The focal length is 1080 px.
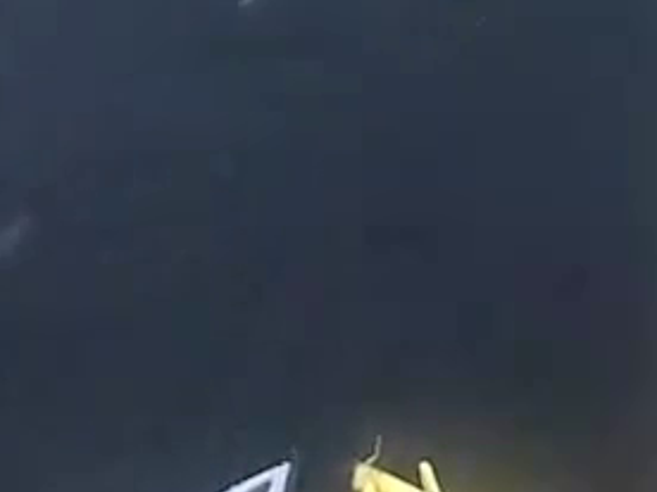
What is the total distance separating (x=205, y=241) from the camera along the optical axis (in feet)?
0.926

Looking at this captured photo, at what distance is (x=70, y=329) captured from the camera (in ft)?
0.852

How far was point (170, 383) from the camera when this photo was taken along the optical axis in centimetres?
24.8

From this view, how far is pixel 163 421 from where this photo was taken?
240mm

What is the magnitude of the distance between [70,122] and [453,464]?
156mm

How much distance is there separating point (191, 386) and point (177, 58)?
0.438 ft

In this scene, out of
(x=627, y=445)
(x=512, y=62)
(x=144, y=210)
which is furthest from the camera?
(x=512, y=62)

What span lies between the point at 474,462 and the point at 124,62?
17.7 centimetres

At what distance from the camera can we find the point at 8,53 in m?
0.343

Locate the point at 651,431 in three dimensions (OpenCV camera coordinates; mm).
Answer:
(73, 42, 241)

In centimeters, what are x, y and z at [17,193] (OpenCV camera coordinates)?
(-8.2, -1.4, 29.4)

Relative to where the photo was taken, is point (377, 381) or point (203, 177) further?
point (203, 177)

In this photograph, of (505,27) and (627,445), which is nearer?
(627,445)

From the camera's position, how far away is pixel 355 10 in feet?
1.210

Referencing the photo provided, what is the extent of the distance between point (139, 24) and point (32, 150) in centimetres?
6.9

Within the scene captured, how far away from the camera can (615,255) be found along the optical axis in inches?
11.11

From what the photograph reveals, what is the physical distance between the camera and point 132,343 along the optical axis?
0.257m

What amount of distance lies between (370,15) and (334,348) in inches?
5.93

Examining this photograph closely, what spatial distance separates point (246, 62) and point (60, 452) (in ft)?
0.499

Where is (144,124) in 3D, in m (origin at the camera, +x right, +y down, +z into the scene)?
(-0.053, -0.035, 0.318)

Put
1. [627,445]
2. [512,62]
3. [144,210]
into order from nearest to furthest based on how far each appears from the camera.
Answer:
[627,445] < [144,210] < [512,62]

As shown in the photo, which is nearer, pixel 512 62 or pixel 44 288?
pixel 44 288

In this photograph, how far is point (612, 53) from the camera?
0.354 meters
